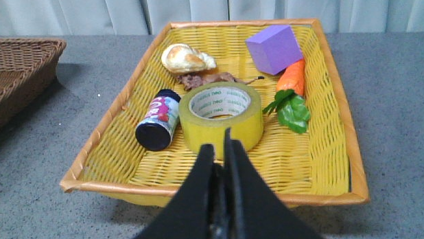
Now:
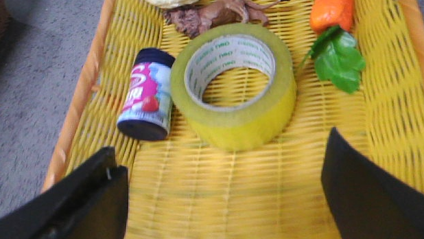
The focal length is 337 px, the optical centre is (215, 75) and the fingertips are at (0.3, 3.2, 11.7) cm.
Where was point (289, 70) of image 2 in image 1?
[259, 104]
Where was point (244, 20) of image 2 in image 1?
[232, 82]
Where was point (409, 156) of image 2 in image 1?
[331, 153]
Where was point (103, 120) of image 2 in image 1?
[125, 128]
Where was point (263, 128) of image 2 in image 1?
[239, 137]
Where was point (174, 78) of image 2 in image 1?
[182, 103]
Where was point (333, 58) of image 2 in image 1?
[290, 112]
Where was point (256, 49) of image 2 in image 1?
[239, 97]
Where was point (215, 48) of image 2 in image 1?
[211, 94]
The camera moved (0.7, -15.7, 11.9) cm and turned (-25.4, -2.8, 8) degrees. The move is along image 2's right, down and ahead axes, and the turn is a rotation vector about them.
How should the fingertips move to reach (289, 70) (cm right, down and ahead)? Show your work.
Match in image 1: (259, 104)
Lens distortion: small
Corrected for the turn = (259, 104) rotated by (25.4, 2.8, -8) degrees = (272, -59)
Parallax in y = -59 - 70 = -129 px
Pixels from centre = -59 - 75 = -134 px
Depth = (focal length * move down - pixels from centre * move ahead) / parallax = (337 * (-15.7) - (-134) * 11.9) / (-129) = (-5290.9 - (-1594.6)) / (-129) = -3696.3 / (-129) = 28.7 cm
Right of the camera = (x - centre x) * depth / focal length = (289 - 215) * 28.7 / 337 = 6.3 cm
Down from the camera = (y - centre y) * depth / focal length = (70 - 75) * 28.7 / 337 = -0.4 cm
From the fingertips = (right, down, depth) - fingertips = (6.3, -0.4, 28.7) - (0.3, 3.2, 11.7) = (6.0, -3.6, 17.0) cm
Between the fingers? no
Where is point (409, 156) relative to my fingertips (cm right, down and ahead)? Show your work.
Match in image 1: (331, 153)
Lens distortion: small
Corrected for the turn = (331, 153) rotated by (25.4, 2.8, -8) degrees = (350, -17)
Parallax in y = -17 - 156 = -173 px
Pixels from centre = -17 - 75 = -92 px
Depth = (focal length * move down - pixels from centre * move ahead) / parallax = (337 * (-15.7) - (-92) * 11.9) / (-173) = (-5290.9 - (-1094.8)) / (-173) = -4196.1 / (-173) = 24.3 cm
Right of the camera = (x - centre x) * depth / focal length = (409 - 215) * 24.3 / 337 = 14.0 cm
Down from the camera = (y - centre y) * depth / focal length = (156 - 75) * 24.3 / 337 = 5.8 cm
From the fingertips = (right, down, depth) - fingertips = (14.0, 5.8, 24.3) - (0.3, 3.2, 11.7) = (13.7, 2.6, 12.6) cm
Between the fingers? no
